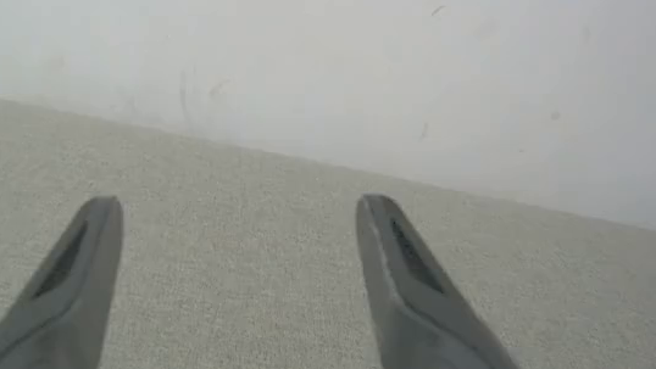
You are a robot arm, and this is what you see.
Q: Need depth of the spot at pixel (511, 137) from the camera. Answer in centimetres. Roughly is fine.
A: Approximately 66 centimetres.
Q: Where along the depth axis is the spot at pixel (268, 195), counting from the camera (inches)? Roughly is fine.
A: Approximately 17 inches.
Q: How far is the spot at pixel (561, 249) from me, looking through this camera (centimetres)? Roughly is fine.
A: Approximately 45 centimetres.
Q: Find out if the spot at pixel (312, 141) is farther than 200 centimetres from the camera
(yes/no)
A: No.
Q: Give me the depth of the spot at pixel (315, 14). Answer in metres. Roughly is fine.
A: Approximately 0.58 metres.
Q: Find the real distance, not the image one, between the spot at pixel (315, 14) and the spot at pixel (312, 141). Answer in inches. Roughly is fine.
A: Approximately 6 inches.
